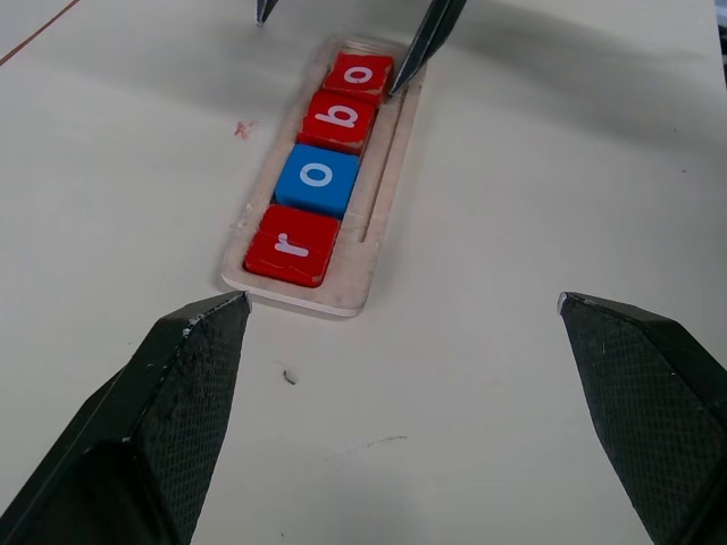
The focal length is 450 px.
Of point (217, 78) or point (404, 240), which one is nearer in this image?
point (404, 240)

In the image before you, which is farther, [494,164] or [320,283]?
[494,164]

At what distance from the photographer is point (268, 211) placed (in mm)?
182

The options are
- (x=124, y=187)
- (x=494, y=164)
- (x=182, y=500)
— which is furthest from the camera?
(x=494, y=164)

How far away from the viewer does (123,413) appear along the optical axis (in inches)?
2.29

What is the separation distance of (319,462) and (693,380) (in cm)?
11.1

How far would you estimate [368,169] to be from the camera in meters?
0.204

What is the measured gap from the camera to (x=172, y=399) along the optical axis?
6.4cm

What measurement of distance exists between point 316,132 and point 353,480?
146 mm

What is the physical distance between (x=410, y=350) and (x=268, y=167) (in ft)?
0.332

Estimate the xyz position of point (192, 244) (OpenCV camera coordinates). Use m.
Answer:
(-0.068, -0.012, 0.177)

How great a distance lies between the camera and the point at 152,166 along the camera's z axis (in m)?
0.193

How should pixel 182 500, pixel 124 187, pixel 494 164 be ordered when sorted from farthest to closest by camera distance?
pixel 494 164
pixel 124 187
pixel 182 500

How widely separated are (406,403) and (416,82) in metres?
0.169

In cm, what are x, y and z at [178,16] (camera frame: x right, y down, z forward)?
(-10.0, -13.9, 23.9)

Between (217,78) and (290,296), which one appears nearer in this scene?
(290,296)

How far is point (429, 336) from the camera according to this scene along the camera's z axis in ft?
0.560

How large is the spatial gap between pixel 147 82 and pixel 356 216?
125 millimetres

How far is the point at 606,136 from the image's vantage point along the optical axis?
234 mm

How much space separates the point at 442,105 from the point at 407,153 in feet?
0.136

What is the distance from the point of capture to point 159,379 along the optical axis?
0.206 ft

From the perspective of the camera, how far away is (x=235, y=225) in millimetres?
184

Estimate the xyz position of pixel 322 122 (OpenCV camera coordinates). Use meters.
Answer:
(-0.020, -0.070, 0.207)
